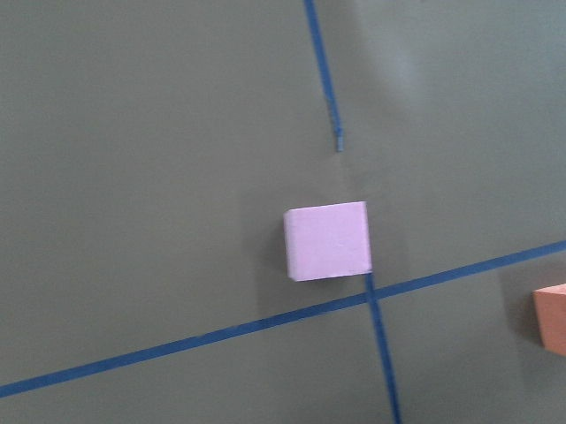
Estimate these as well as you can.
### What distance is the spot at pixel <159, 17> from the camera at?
About 38.5 centimetres

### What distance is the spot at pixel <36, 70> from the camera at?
About 36.8 centimetres

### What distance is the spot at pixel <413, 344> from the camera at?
About 38.9 centimetres

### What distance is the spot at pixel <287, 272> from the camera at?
About 38.0 centimetres

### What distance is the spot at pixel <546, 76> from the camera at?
About 42.7 centimetres

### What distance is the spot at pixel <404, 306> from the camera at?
About 39.1 centimetres

